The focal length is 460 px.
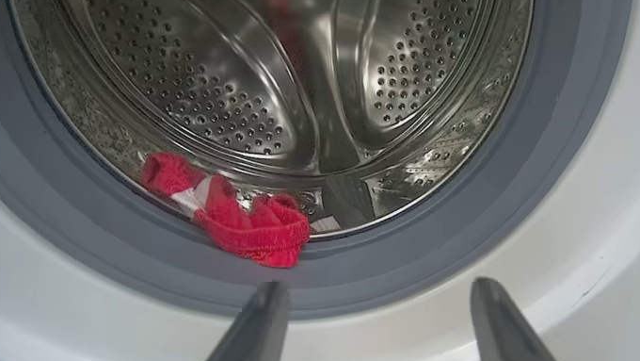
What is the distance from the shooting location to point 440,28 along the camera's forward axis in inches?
23.41

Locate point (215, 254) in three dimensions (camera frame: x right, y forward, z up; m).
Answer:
(-0.073, 0.334, -0.053)

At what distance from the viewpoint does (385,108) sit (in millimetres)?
635

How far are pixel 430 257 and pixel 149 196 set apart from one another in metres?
0.210

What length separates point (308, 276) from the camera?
323 mm

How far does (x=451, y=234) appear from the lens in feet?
0.978

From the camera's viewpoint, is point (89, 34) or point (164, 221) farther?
point (89, 34)

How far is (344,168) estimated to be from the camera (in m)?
0.671

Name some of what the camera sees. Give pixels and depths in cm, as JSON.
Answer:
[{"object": "machine", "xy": [378, 294], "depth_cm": 31.1}]

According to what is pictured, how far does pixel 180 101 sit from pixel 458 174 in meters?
0.430

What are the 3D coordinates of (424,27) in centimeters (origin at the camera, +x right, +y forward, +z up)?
(13.4, 59.4, 19.1)

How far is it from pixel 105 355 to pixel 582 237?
1.122 feet

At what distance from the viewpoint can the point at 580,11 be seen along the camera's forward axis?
0.231 meters

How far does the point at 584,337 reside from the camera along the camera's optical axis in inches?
12.65

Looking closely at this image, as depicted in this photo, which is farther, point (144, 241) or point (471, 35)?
point (471, 35)

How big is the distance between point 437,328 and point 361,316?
2.43 inches

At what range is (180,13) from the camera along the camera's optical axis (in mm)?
591

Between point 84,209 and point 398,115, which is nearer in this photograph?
point 84,209
